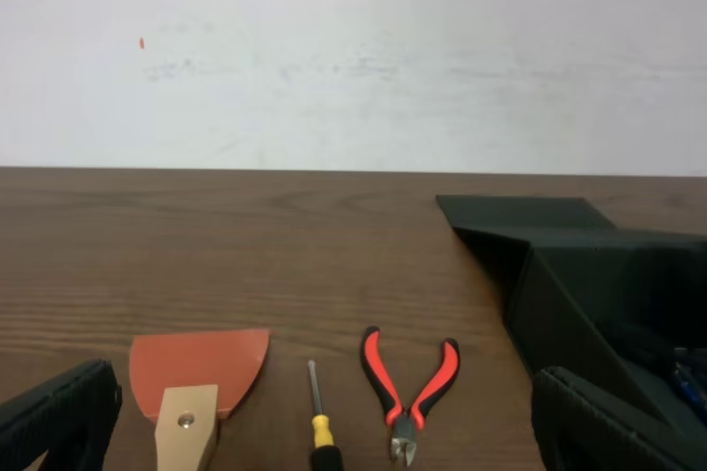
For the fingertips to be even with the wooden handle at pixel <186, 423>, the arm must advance 11 cm.
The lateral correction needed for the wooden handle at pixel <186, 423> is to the left.
